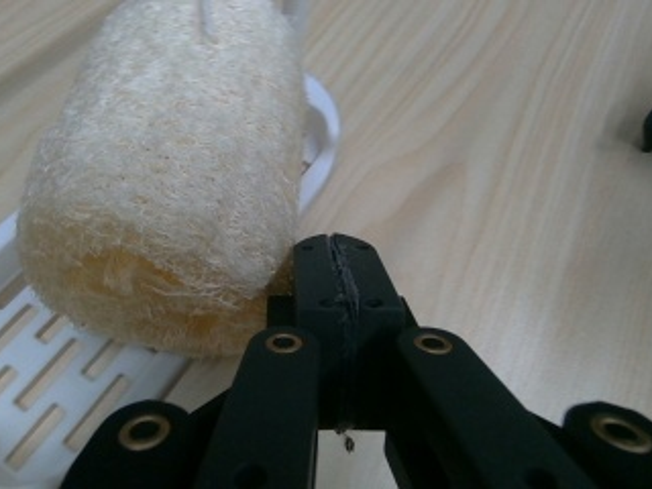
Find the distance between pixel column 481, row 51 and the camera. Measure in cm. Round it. 22 cm
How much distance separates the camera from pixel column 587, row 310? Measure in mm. 161 mm
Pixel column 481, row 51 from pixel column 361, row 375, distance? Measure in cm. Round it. 19 cm
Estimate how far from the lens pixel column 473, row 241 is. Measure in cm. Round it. 17 cm
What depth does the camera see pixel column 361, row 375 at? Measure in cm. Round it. 8 cm
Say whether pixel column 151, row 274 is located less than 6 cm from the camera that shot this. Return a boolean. False
